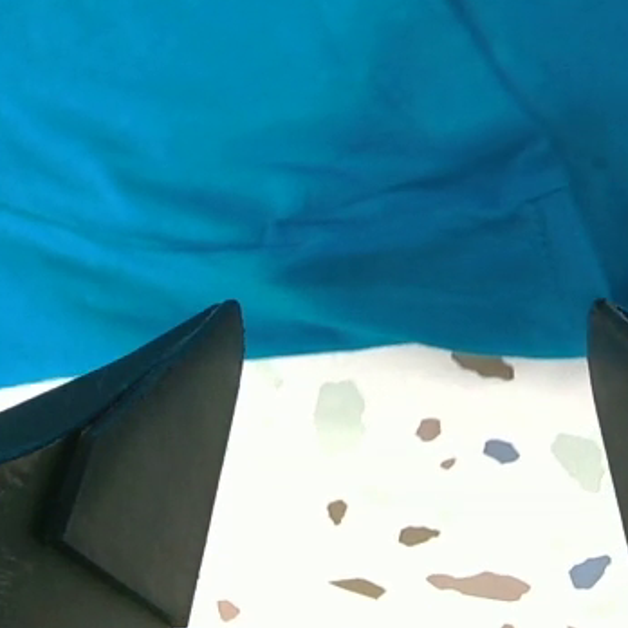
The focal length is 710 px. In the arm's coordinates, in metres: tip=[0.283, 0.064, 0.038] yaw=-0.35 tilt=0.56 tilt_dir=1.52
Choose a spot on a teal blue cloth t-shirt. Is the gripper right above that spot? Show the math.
Teal blue cloth t-shirt: at (376, 67)
Going straight down, the gripper lands at: (435, 272)
Gap right in the image ≈ -0.013 m
Gap up in the image ≈ 0.050 m
Image right, in the arm's axes = (cos(yaw), sin(yaw)) = (cos(-0.35), sin(-0.35)) = (0.939, -0.343)
Image up, in the arm's axes = (-sin(yaw), cos(yaw)) = (0.343, 0.939)
Move = gap right · image right + gap up · image up = -0.013 · (0.939, -0.343) + 0.050 · (0.343, 0.939) = (0.005, 0.051) m
Target = tip + move = (0.283, 0.064) + (0.005, 0.051) = (0.288, 0.115) m
Length of the move = √(0.005² + 0.051²) = 0.051 m
Lined up (within 0.02 m)? 0.051 ≥ 0.02, so no
